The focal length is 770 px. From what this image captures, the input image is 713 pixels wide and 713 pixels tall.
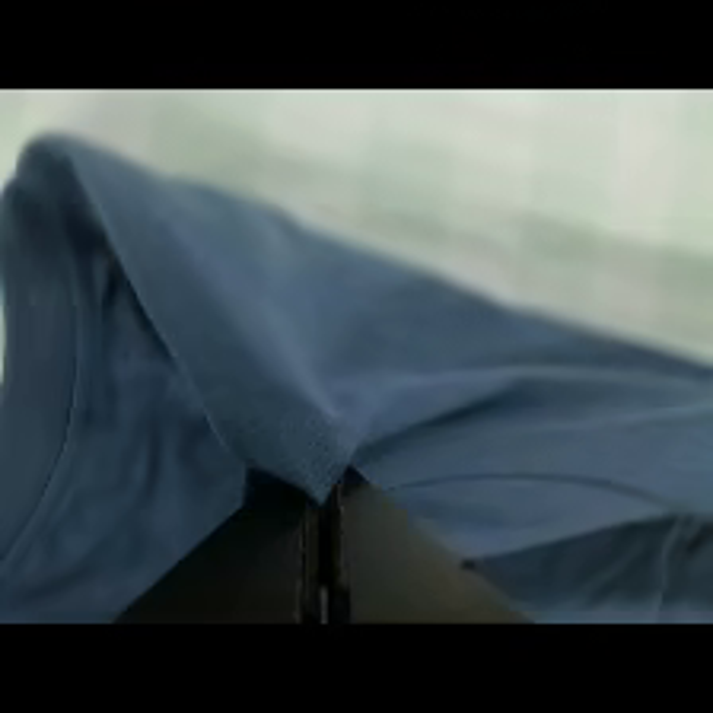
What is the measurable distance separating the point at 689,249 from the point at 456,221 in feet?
0.421

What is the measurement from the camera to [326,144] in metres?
0.276

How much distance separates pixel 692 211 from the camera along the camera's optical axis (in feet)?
1.157

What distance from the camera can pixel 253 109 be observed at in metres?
0.264

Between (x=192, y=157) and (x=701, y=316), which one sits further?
(x=701, y=316)

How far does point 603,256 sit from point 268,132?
0.158 m

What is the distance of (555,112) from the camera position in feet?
1.038

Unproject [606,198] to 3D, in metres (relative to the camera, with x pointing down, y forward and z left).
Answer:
(-0.074, 0.331, -0.119)

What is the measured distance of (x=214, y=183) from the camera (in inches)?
10.26

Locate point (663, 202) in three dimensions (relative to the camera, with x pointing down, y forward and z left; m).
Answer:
(-0.075, 0.345, -0.149)

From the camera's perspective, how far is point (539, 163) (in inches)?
12.39

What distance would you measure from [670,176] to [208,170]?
0.214m

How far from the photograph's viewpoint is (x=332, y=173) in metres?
0.278

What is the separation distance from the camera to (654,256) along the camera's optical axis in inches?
13.60

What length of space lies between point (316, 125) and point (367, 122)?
2.1 cm

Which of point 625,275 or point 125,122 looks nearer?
point 125,122

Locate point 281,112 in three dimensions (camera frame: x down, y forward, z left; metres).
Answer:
(-0.090, 0.269, 0.018)

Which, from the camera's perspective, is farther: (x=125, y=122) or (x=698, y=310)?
(x=698, y=310)

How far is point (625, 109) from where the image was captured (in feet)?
1.088

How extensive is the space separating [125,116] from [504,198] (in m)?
0.150

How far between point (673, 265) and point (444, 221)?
12.5 centimetres
